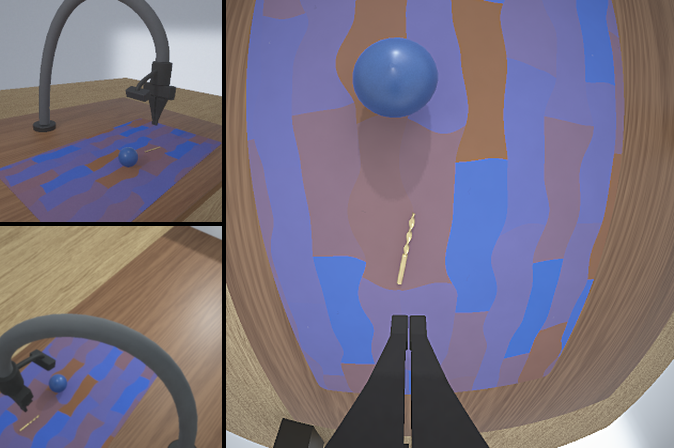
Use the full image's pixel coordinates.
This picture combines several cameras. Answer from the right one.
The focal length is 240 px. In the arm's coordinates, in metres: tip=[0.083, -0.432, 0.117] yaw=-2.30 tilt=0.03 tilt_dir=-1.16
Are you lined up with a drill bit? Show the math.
Drill bit: pixel (406, 250)
Spot straight below the gripper: (409, 250)
Offset right in the picture ≈ -0.003 m
Offset up in the picture ≈ 0.002 m
Picture right, in the arm's axes = (cos(yaw), sin(yaw)) = (cos(-2.30), sin(-2.30)) = (-0.666, -0.746)
Picture up, in the arm's axes = (-sin(yaw), cos(yaw)) = (0.746, -0.666)
Move = offset right × picture right + offset up × picture up = -0.003 × (-0.666, -0.746) + 0.002 × (0.746, -0.666) = (0.003, 0.001) m
Target = tip + move = (0.083, -0.432) + (0.003, 0.001) = (0.086, -0.431) m
Length of the move = √(0.003² + 0.001²) = 0.003 m
Lined up (within 0.02 m)? 0.003 < 0.02, so yes
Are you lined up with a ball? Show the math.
Ball: pixel (395, 77)
Spot straight below the gripper: (409, 250)
Offset right in the picture ≈ -0.011 m
Offset up in the picture ≈ 0.132 m
Picture right, in the arm's axes = (cos(yaw), sin(yaw)) = (cos(-2.30), sin(-2.30)) = (-0.666, -0.746)
Picture up, in the arm's axes = (-sin(yaw), cos(yaw)) = (0.746, -0.666)
Move = offset right × picture right + offset up × picture up = -0.011 × (-0.666, -0.746) + 0.132 × (0.746, -0.666) = (0.106, -0.080) m
Target = tip + move = (0.083, -0.432) + (0.106, -0.080) = (0.189, -0.512) m
Length of the move = √(0.106² + (-0.080)²) = 0.133 m
Lined up (within 0.02 m)? 0.133 ≥ 0.02, so no
